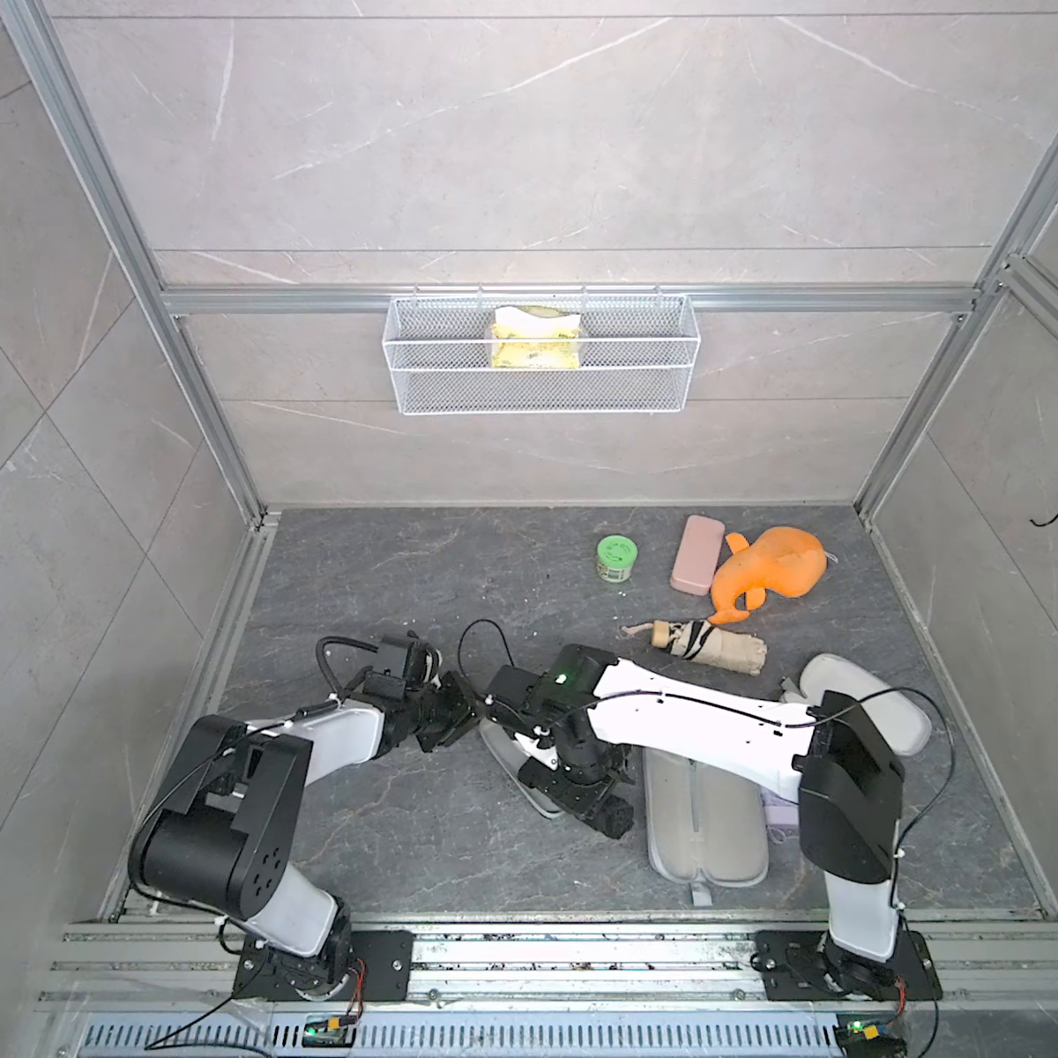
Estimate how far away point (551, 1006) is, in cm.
73.0
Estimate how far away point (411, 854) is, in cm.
83.7
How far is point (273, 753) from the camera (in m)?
0.485
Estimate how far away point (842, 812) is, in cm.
44.9
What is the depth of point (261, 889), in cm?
46.2
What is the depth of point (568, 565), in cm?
114.7
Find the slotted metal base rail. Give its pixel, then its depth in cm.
(426, 989), 73.9 cm
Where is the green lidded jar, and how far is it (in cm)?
(617, 554), 110.2 cm
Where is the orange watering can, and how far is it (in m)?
(790, 561), 1.056 m
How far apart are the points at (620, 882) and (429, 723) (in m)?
0.316
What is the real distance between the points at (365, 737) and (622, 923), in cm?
40.7
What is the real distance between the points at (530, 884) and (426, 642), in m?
0.336
